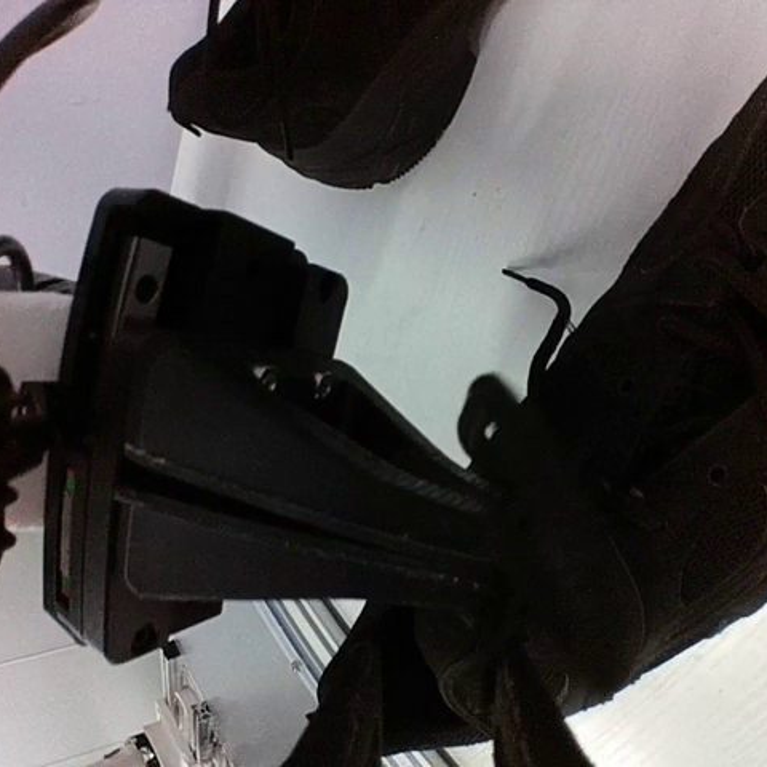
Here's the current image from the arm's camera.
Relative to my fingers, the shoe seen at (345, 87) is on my left.
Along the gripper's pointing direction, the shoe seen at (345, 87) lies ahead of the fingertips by 17 cm.
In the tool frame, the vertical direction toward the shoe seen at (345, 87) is up.
